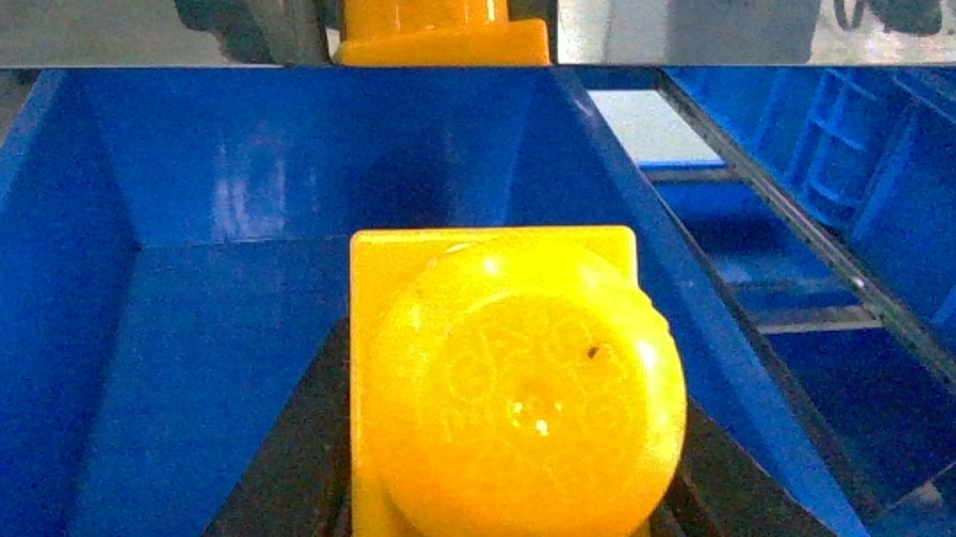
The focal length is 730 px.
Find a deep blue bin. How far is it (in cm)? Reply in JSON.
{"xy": [176, 331], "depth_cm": 52.5}
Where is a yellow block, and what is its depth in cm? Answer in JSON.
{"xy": [514, 404], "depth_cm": 6.3}
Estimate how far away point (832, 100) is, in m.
0.66
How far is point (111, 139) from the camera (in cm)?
51.8
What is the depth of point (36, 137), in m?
0.41
